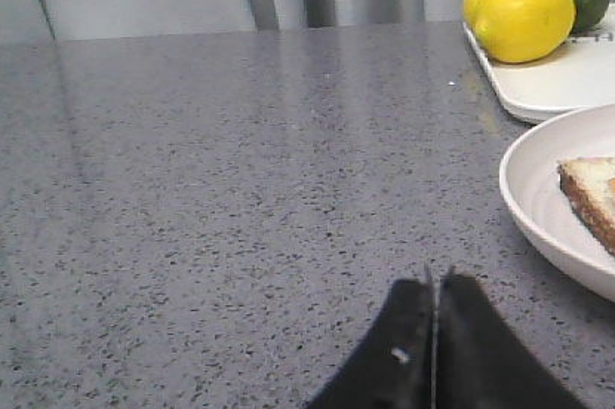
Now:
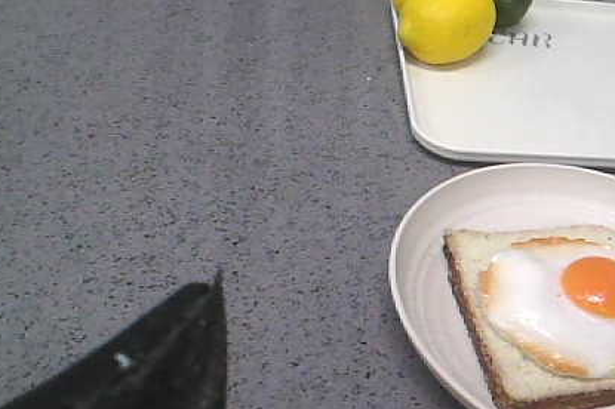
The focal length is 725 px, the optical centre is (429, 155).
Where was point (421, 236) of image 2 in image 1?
[531, 174]
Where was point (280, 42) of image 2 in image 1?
[357, 70]
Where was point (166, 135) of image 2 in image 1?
[249, 143]
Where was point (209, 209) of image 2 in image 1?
[297, 189]
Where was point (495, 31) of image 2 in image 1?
[577, 31]
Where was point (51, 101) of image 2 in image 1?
[134, 134]
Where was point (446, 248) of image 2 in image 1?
[563, 177]
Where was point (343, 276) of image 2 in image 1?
[449, 225]
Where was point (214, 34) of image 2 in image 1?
[291, 74]
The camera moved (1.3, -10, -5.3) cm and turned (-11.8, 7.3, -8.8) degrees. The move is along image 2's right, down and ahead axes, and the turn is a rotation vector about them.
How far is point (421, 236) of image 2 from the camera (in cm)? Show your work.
In image 1: (531, 174)
Lens distortion: small
With the camera's turn undone = (531, 174) rotated by (11.8, -7.3, 8.8) degrees = (446, 33)
Parallax in y = 33 − 236 = -203 px
Pixels from centre = 33 − 155 = -122 px
Depth = (focal length × move down − pixels from centre × move ahead) / parallax = (725 × (-10) − (-122) × (-5.3)) / (-203) = (-7250 − 646.6) / (-203) = -7896.6 / (-203) = 38.9 cm
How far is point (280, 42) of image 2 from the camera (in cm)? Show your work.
In image 1: (357, 70)
Lens distortion: small
With the camera's turn undone = (357, 70) rotated by (11.8, -7.3, 8.8) degrees = (283, -109)
Parallax in y = -109 − 42 = -151 px
Pixels from centre = -109 − 155 = -264 px
Depth = (focal length × move down − pixels from centre × move ahead) / parallax = (725 × (-10) − (-264) × (-5.3)) / (-151) = (-7250 − 1399.2) / (-151) = -8649.2 / (-151) = 57.3 cm
